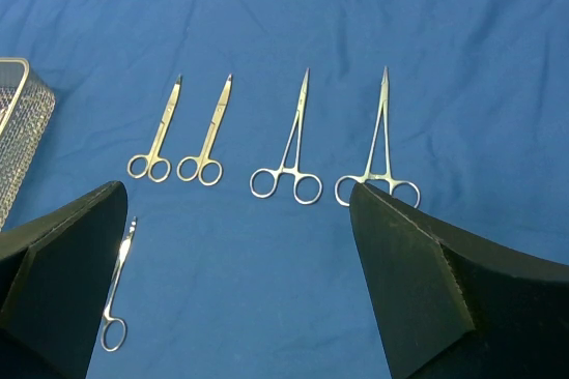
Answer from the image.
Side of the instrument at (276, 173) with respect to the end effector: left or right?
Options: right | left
right
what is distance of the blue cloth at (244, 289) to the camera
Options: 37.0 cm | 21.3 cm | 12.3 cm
37.0 cm
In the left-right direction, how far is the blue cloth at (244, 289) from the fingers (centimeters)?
right: 0.8 cm
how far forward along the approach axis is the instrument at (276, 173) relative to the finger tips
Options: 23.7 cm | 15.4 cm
15.4 cm
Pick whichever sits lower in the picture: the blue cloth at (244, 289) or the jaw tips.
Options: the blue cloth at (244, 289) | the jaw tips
the blue cloth at (244, 289)
